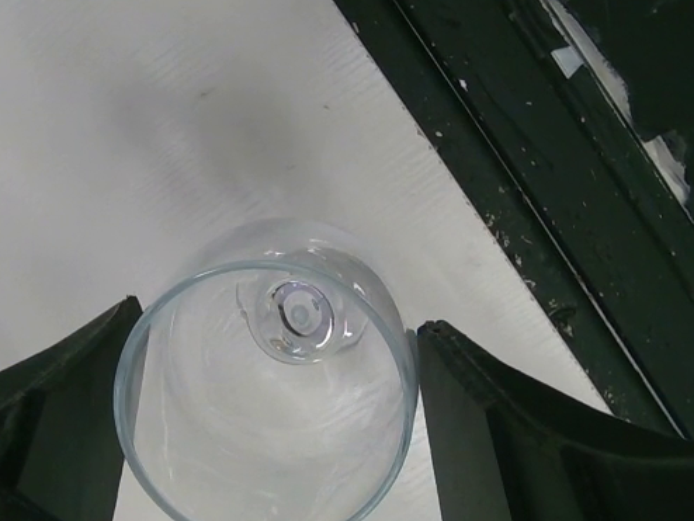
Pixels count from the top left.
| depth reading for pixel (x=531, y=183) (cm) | 30.2 |
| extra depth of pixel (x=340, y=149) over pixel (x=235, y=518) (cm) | 16.0 |
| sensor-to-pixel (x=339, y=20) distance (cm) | 29.4 |
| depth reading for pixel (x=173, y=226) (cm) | 30.3 |
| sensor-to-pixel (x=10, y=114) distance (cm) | 29.9 |
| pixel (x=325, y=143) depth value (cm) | 30.0 |
